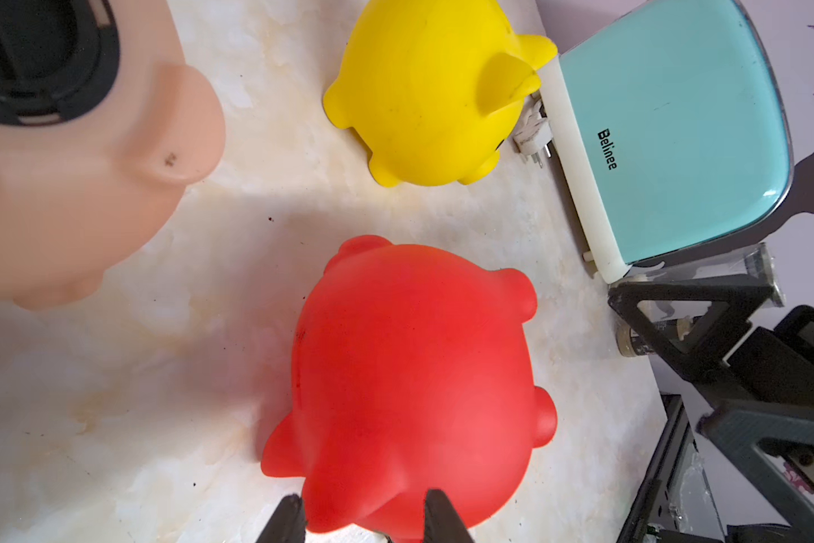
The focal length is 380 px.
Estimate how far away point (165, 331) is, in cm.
16.3
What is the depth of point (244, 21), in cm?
22.3
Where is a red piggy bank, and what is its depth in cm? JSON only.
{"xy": [421, 409], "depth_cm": 12.2}
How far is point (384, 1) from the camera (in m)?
0.20
